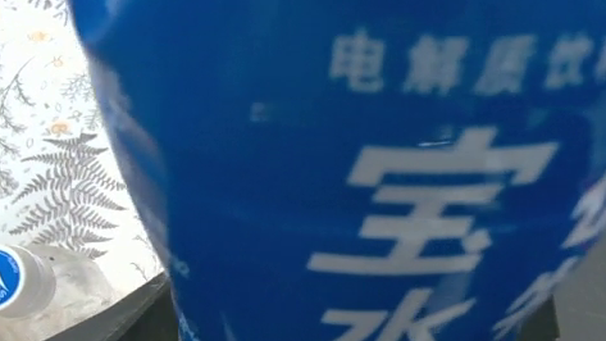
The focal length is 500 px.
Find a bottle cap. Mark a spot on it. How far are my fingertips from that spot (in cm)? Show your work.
Where the fingertips would meet: at (286, 286), depth ≈ 14.9 cm
Bottle cap: at (7, 281), depth ≈ 21.1 cm
Forward = object depth − fingertip depth = 21.1 − 14.9 = 6.2 cm
Right of the fingertips ≈ -11.9 cm
Down from the fingertips ≈ 0.6 cm
Total distance = √(forward² + right² + down²) = √(6.2² + (-11.9)² + 0.6²) = 13.4 cm
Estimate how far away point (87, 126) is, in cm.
48.4
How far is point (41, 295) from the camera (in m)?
0.228
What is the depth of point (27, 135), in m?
0.474
